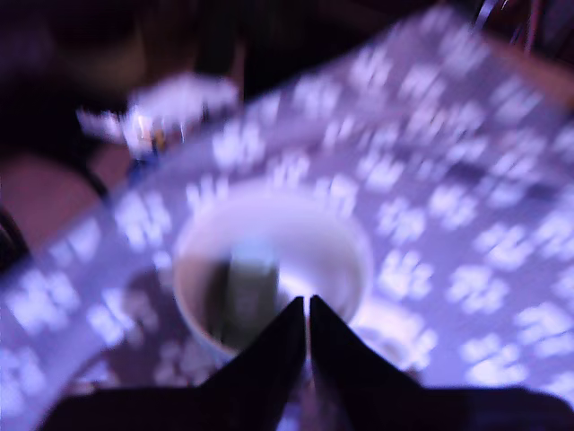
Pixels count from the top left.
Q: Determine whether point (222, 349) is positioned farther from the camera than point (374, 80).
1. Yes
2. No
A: 2.
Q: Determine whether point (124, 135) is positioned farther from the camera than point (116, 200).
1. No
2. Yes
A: 2.
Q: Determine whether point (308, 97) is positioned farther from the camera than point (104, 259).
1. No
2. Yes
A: 2.
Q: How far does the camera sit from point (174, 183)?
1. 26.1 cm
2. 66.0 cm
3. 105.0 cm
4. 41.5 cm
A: 1.
